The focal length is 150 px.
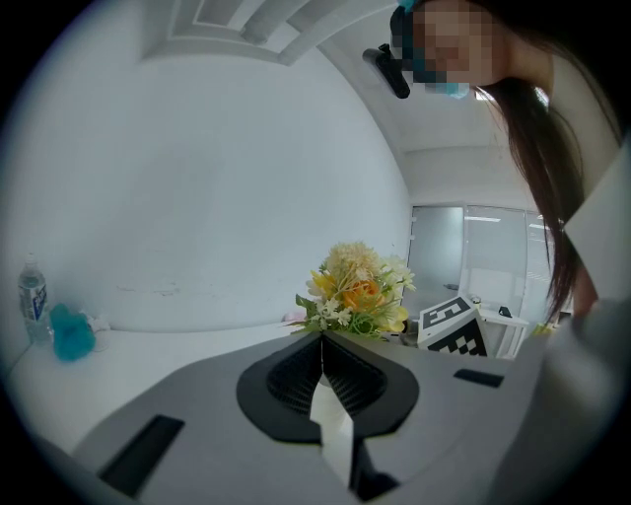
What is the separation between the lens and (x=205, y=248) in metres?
0.37

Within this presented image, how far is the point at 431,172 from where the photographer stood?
1.92m

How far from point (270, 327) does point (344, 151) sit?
0.98 meters

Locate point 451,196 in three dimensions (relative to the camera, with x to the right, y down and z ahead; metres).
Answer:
(2.074, -0.874, 1.756)

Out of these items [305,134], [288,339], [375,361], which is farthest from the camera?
[305,134]

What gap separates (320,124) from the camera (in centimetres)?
61.4

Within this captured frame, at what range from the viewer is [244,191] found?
0.43 metres

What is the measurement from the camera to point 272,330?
0.49 metres

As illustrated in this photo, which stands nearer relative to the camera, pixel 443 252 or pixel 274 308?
pixel 274 308

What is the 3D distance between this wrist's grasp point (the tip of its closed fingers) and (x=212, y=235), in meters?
0.43

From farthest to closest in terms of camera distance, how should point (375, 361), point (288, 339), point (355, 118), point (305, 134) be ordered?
point (355, 118)
point (305, 134)
point (288, 339)
point (375, 361)

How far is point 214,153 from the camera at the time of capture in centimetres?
34.0

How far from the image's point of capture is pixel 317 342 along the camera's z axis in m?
0.10

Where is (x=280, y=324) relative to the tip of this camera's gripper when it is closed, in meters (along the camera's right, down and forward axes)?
(-0.154, 0.233, 0.450)

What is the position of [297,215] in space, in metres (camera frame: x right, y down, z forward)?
(-0.079, -0.154, 0.593)

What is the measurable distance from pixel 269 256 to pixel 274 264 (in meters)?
0.04

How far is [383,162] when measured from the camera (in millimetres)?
1208

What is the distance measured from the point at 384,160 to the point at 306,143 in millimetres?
1033

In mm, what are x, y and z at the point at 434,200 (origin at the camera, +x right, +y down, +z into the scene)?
(1855, -831, 1922)

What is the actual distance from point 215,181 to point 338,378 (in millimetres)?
509

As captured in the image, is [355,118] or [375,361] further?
[355,118]

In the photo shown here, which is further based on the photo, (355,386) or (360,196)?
(360,196)

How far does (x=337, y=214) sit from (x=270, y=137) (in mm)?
484

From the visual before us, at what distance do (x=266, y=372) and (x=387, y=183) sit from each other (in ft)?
5.36

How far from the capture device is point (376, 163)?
109.7cm

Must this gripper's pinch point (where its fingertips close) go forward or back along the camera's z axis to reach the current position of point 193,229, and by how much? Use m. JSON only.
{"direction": "forward", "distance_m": 0.231}

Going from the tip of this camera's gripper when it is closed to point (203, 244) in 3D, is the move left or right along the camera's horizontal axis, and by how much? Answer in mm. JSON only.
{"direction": "left", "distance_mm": 331}
